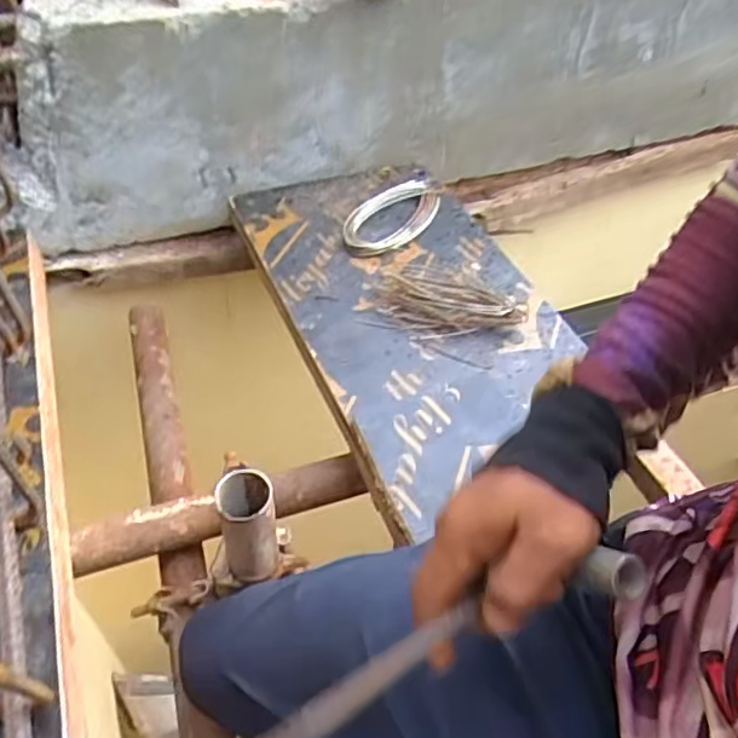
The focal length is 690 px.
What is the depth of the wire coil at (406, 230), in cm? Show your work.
Opposite edges: (344, 245), (440, 194)
Actual size ≈ 14.8 cm
Apparent size = sqrt((440 - 344)^2 + (245 - 194)^2) = 109 px
Depth = focal length * actual size / apparent size = 690 * 14.8 / 109 = 93.7 cm
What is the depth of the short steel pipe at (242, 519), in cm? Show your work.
Opposite edges: (240, 468), (255, 582)
Actual size ≈ 10.2 cm
Apparent size = sqrt((255 - 240)^2 + (582 - 468)^2) = 115 px
Depth = focal length * actual size / apparent size = 690 * 10.2 / 115 = 61.2 cm
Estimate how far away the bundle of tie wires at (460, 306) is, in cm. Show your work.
Opposite edges: (380, 283), (519, 324)
Actual size ≈ 17.3 cm
Apparent size = sqrt((519 - 380)^2 + (324 - 283)^2) = 145 px
Depth = focal length * actual size / apparent size = 690 * 17.3 / 145 = 82.3 cm
